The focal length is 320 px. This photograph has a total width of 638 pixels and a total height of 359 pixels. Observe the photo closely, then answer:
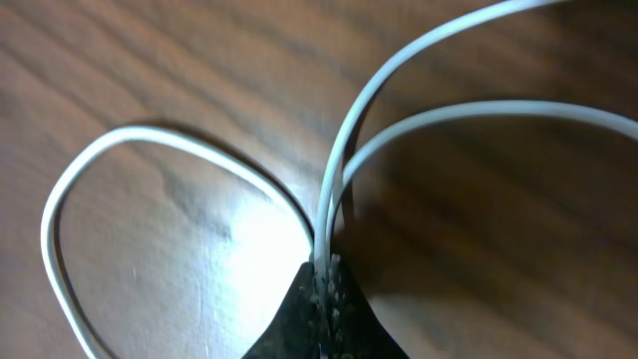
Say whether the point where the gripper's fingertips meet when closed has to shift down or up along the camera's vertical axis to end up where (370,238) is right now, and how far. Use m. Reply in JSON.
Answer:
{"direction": "up", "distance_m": 0.017}

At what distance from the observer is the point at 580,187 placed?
0.255ft

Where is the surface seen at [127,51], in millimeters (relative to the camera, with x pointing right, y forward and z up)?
(-57, 97, 39)

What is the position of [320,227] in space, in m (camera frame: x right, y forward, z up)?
(0.001, 0.094, -0.014)

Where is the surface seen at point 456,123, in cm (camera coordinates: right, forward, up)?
(3.5, 8.1, 1.4)

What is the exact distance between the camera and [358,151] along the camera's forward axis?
0.289ft

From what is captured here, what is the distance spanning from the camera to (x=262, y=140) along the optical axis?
9.4cm

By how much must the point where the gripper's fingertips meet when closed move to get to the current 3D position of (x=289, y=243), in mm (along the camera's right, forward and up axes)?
(-8, 4, 15)

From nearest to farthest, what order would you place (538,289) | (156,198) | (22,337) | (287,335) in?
(287,335) → (538,289) → (156,198) → (22,337)

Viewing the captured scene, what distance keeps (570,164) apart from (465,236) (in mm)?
30

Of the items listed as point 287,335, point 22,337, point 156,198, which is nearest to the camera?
point 287,335

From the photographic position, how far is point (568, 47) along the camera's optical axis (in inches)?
2.86

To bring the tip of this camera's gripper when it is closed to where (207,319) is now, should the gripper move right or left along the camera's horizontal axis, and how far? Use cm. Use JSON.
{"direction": "left", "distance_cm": 3.7}

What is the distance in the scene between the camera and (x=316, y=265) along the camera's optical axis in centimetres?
9.3

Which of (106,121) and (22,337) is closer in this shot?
(106,121)

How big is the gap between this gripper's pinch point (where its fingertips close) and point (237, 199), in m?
0.037

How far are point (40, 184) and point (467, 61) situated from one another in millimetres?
145

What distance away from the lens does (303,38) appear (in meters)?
0.085

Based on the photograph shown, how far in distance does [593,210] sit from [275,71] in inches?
3.46

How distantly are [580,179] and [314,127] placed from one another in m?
0.067

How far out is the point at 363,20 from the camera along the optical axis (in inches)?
3.19

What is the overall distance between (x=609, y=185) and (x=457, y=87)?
0.043m

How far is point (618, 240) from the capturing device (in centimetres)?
7.8

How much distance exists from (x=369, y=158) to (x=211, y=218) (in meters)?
0.053

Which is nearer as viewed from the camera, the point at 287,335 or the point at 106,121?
the point at 287,335

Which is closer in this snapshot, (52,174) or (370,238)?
(370,238)

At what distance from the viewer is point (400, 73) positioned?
82 mm
